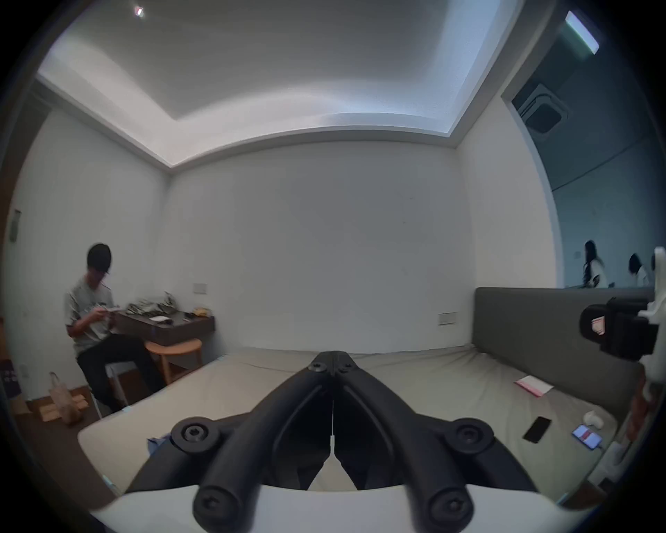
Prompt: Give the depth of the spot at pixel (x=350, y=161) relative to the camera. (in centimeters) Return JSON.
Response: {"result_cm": 156.9}

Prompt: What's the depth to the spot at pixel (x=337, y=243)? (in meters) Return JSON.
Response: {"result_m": 1.521}

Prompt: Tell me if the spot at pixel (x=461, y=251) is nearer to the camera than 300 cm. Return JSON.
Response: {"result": true}

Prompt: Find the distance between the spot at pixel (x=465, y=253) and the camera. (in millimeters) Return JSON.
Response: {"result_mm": 1440}

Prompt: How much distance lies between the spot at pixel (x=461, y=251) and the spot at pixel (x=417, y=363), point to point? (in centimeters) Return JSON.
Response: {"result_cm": 98.5}

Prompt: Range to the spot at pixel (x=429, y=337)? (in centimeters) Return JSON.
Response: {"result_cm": 141.0}

